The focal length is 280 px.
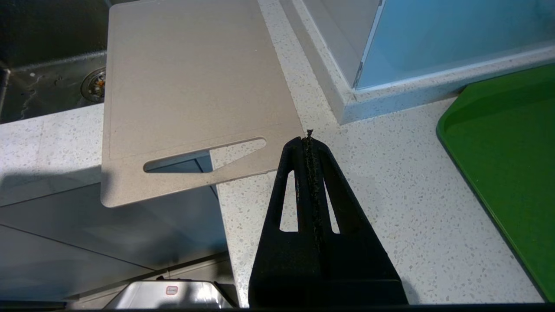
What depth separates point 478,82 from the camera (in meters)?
0.361

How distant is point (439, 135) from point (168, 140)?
0.340 meters

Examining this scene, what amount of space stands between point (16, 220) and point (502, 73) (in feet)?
2.361

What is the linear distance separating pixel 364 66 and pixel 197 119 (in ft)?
0.703

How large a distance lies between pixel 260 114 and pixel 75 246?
51.5 cm

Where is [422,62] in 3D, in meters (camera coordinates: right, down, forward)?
(0.165, -0.106, 0.317)

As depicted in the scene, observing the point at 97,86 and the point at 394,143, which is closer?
the point at 394,143

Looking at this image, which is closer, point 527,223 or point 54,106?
point 527,223

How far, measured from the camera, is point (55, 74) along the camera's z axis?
0.708 m

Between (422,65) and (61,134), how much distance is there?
0.460 meters

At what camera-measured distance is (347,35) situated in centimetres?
29.9

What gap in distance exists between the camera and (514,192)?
0.314 metres

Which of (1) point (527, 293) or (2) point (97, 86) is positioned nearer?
(1) point (527, 293)

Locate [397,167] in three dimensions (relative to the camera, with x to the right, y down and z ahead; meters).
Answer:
(0.142, 0.015, 0.333)

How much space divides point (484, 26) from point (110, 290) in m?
1.288

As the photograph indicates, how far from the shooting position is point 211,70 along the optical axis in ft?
1.317

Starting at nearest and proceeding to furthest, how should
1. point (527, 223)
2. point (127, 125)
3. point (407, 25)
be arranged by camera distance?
point (407, 25) → point (527, 223) → point (127, 125)

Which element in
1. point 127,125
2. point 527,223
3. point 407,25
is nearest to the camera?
point 407,25

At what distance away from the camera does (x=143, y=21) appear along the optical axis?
1.491 ft

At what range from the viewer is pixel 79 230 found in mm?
509

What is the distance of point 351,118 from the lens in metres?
0.353

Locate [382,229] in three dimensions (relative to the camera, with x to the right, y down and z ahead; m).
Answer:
(0.110, 0.078, 0.295)

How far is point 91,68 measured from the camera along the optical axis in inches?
28.22
